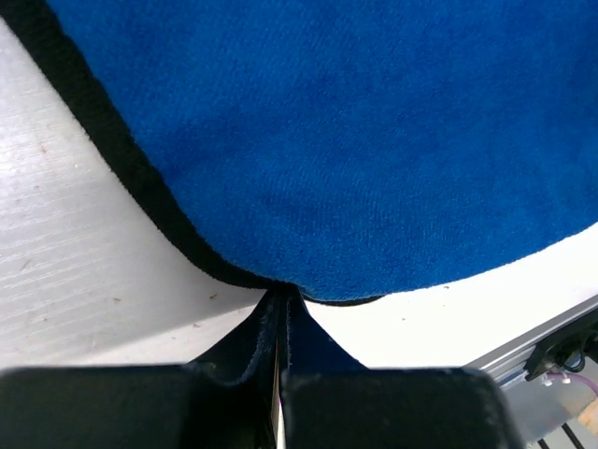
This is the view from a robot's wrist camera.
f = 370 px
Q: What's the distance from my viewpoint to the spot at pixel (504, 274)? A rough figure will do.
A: The camera is 24 centimeters from the spot at pixel (504, 274).
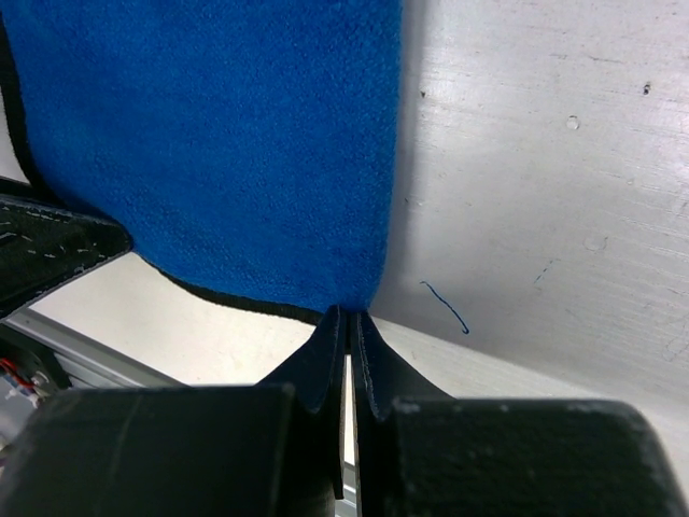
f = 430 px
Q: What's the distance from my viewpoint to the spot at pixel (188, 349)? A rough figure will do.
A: The camera is 24 centimeters from the spot at pixel (188, 349).
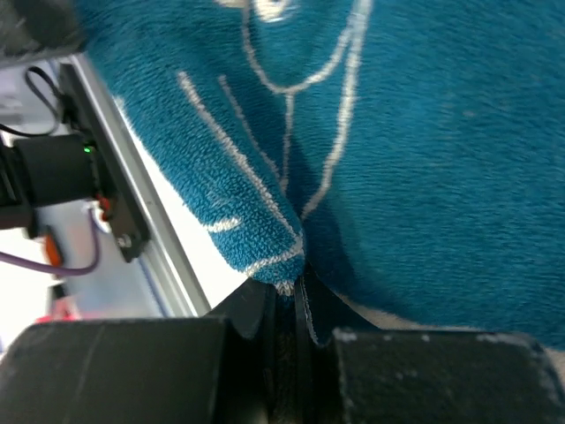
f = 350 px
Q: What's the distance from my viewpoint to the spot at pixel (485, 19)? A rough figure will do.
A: The camera is 8 centimeters from the spot at pixel (485, 19).
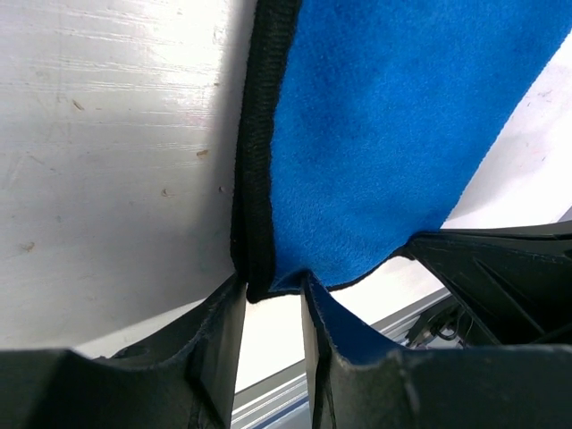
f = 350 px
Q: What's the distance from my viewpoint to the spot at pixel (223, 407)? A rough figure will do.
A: The camera is 10 centimeters from the spot at pixel (223, 407).
